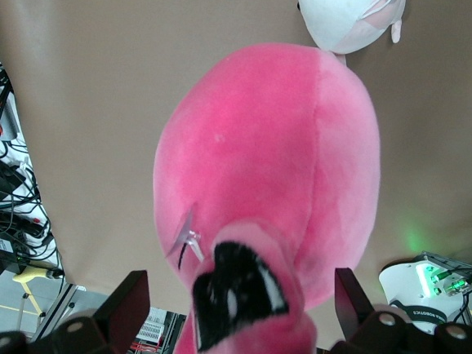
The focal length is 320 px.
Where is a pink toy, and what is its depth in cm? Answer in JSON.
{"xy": [267, 164], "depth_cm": 17.3}
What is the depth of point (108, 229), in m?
0.915
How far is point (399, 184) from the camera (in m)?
0.650
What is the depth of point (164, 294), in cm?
114.6
